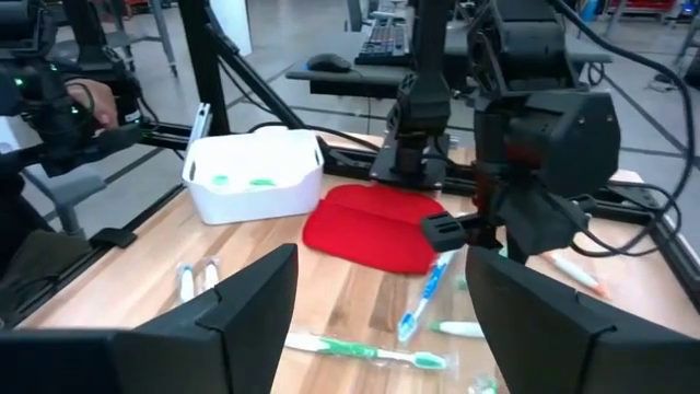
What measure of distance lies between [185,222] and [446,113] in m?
0.43

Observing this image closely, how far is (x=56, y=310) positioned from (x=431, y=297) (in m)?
0.43

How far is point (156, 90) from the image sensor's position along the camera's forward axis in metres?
3.37

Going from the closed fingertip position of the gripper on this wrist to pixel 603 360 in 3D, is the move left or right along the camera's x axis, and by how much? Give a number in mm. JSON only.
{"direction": "right", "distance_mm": 30}

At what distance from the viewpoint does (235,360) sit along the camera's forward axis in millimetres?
65

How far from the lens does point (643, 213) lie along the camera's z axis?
52.6 centimetres

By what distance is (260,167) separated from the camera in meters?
0.60

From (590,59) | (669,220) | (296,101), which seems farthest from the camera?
(296,101)

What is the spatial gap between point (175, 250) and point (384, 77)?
2.176ft

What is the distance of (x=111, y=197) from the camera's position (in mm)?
1967

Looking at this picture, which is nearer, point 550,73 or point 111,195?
point 550,73

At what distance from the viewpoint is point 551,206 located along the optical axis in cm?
31.4

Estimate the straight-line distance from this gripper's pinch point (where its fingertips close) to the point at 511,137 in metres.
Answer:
0.23

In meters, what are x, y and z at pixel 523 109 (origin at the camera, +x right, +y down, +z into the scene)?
(0.144, -0.073, 0.295)

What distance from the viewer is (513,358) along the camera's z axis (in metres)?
0.08

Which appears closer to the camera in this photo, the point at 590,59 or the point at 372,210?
the point at 372,210

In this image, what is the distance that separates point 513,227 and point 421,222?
3.62 inches

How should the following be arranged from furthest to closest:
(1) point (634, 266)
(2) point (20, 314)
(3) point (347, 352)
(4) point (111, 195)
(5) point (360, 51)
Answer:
(4) point (111, 195), (5) point (360, 51), (1) point (634, 266), (2) point (20, 314), (3) point (347, 352)

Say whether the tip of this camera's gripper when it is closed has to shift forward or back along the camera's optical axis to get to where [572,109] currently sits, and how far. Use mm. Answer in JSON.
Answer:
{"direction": "forward", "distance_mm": 135}

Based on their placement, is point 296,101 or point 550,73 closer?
point 550,73

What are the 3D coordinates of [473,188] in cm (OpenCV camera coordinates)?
(20.2, -1.5, 58.3)

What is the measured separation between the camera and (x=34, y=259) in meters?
0.69

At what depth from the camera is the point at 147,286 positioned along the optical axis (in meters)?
0.43

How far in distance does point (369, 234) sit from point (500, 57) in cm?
28.1

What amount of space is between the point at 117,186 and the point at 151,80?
2.03 meters

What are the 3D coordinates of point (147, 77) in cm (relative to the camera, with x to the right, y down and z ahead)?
(-212.0, -126.0, 368.7)

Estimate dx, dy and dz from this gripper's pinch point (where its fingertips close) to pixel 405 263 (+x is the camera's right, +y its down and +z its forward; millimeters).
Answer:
(60, 65, 349)
